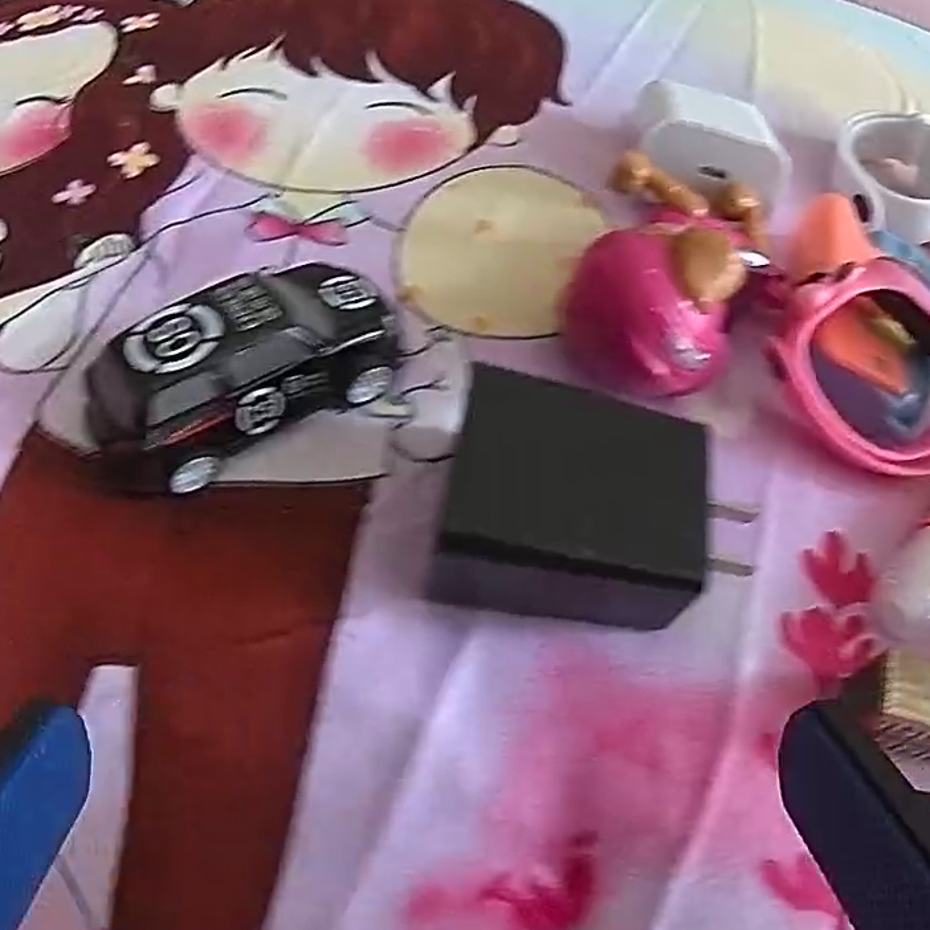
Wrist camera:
- If the image were flipped only top to bottom, which side of the black toy car would the round pink doll toy be on, left or right?
- right
- If a tool sweeps the black toy car leftward in the camera image, does the black toy car get closer to the round pink doll toy?
- no
